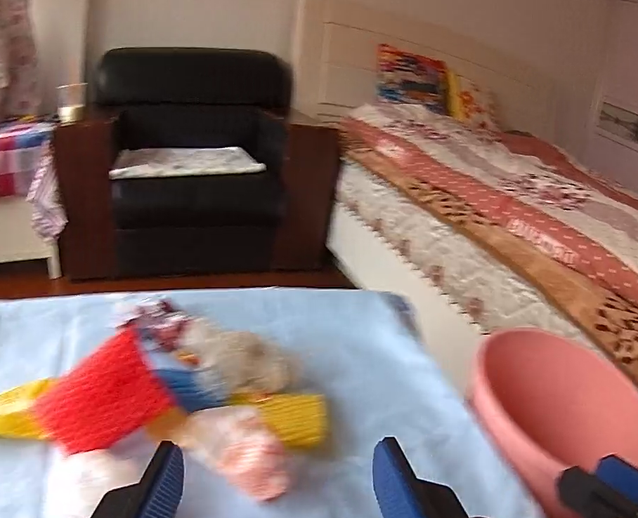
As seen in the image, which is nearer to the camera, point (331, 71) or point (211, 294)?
point (211, 294)

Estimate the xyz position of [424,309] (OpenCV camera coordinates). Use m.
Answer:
(0.272, 0.123, 1.094)

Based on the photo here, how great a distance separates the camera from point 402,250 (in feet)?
3.870

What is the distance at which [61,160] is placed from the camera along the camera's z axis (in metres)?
1.114

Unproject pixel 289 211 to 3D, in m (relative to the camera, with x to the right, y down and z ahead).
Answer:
(-0.099, -0.162, 1.468)

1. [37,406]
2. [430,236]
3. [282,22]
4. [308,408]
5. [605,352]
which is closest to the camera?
[37,406]

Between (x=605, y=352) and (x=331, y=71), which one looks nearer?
(x=605, y=352)

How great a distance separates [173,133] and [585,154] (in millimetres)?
2879

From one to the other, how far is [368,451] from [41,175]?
49.12 inches

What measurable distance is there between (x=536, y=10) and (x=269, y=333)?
2.825 meters

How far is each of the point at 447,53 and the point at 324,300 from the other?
6.706ft

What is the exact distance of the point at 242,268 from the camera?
1486 mm

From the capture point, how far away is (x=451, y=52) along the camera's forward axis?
6.665ft

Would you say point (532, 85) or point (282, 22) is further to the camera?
point (532, 85)

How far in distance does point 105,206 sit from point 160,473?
1.303 metres

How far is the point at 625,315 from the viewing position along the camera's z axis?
2.018 feet

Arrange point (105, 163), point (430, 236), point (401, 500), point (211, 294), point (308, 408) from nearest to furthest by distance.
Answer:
point (401, 500), point (308, 408), point (211, 294), point (430, 236), point (105, 163)

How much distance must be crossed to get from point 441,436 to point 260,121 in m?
1.566

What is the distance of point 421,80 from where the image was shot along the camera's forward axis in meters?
1.933

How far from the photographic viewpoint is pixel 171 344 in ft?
1.177

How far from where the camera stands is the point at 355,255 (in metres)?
1.425

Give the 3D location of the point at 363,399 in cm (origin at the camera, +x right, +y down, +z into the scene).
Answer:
(4.0, 12.0, 35.9)

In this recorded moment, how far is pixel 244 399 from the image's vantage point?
1.045 ft
